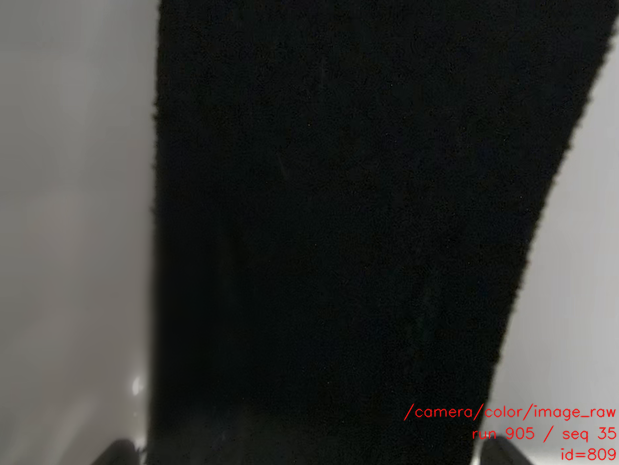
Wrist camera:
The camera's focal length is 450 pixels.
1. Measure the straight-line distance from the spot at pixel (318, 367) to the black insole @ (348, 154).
4.1 centimeters.
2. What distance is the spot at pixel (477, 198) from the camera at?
8.5 centimeters.
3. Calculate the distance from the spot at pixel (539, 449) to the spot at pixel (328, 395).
5.0 centimeters.
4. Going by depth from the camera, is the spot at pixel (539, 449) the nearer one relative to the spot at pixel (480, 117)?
No.
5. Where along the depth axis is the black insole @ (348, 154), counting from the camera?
8.2 centimeters.
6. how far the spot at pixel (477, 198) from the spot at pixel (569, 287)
2.8 centimeters.
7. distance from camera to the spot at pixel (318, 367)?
9.3 centimeters.
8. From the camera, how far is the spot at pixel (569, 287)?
9.2 centimeters.
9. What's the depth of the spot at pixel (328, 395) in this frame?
9.4 centimeters.
